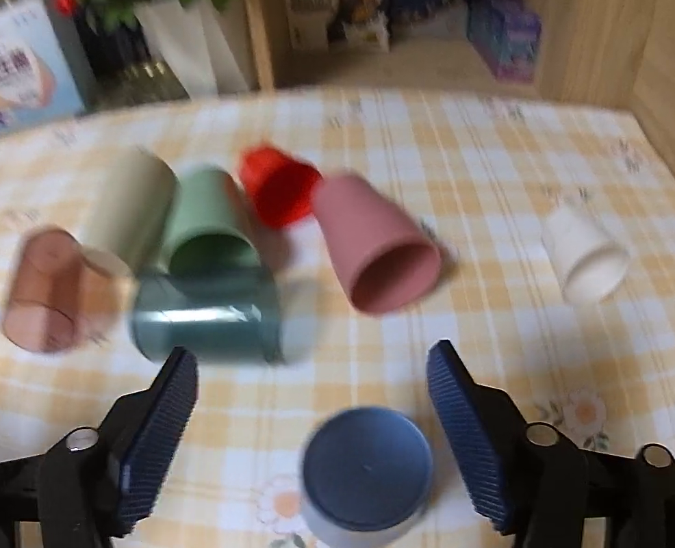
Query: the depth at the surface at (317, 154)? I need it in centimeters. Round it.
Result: 45
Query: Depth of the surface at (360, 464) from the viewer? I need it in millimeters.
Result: 156
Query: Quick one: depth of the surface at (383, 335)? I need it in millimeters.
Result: 310
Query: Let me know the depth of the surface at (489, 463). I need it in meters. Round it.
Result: 0.08
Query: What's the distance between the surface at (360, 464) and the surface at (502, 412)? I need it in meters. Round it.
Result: 0.09
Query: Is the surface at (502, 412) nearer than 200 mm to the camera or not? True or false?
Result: True
